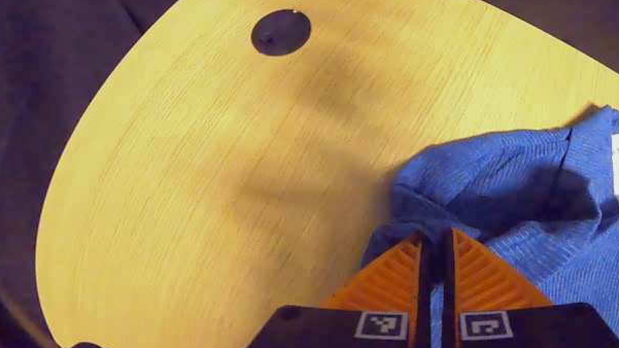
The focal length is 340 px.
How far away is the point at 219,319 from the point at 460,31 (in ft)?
1.19

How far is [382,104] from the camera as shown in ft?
0.85

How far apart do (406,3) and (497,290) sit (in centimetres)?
29.5

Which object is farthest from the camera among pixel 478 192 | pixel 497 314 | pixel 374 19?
pixel 374 19

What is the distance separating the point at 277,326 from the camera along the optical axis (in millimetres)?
85

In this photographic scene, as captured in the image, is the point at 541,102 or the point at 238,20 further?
the point at 238,20

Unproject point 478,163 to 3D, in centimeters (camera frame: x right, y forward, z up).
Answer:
(11.7, 20.9, 0.7)

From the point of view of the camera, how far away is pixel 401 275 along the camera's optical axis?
4.32 inches

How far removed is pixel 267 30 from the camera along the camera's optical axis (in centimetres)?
29.4

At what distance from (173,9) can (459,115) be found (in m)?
0.35

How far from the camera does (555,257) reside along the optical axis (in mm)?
150

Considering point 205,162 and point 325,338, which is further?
point 205,162

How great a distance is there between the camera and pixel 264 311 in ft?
0.81

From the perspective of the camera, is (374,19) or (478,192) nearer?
(478,192)

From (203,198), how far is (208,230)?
3.0cm

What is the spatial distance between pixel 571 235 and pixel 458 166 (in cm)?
9.4

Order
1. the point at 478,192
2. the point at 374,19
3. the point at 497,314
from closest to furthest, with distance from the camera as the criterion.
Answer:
the point at 497,314, the point at 478,192, the point at 374,19

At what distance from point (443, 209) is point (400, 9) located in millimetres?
218

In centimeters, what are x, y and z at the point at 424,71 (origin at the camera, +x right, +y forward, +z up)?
(9.5, 25.5, 10.0)

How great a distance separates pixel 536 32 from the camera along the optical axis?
0.23 meters

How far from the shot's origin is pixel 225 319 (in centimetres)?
25.1

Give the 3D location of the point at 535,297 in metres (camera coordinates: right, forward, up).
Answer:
(0.064, 0.079, -0.048)

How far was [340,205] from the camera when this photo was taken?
0.25 meters
